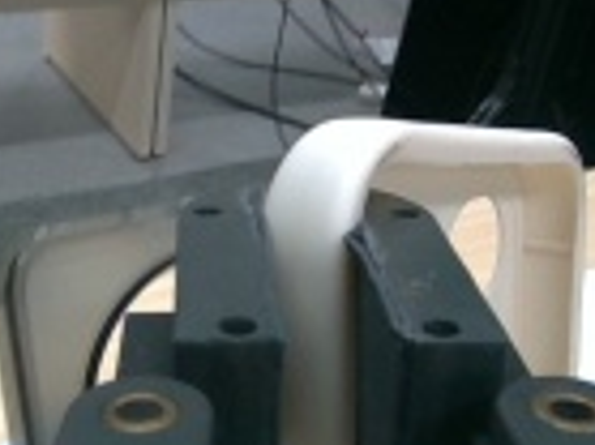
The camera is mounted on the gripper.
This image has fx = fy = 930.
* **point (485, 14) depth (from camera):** 153.2 centimeters
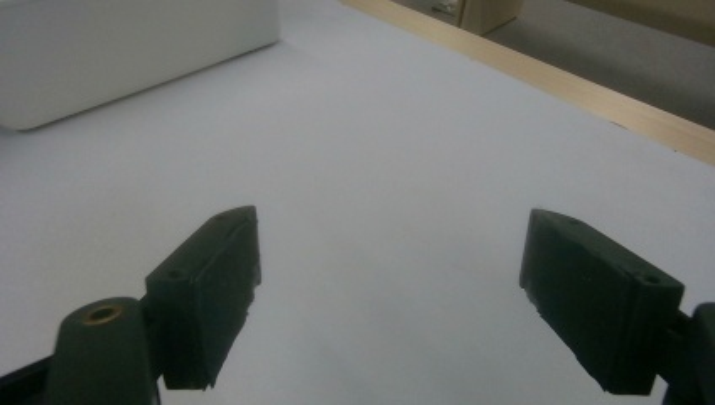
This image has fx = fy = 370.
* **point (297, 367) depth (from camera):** 18.2 centimeters
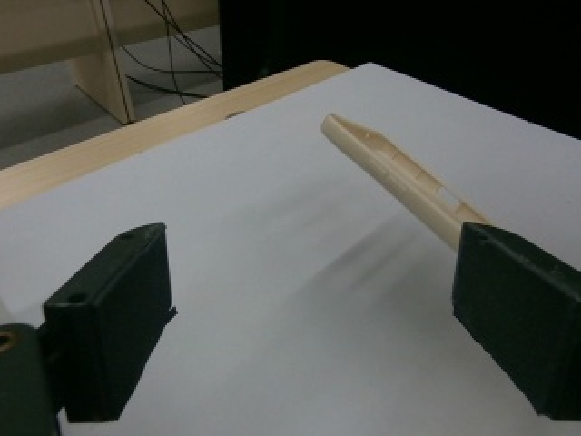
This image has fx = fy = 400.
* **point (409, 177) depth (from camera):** 21.7 centimeters
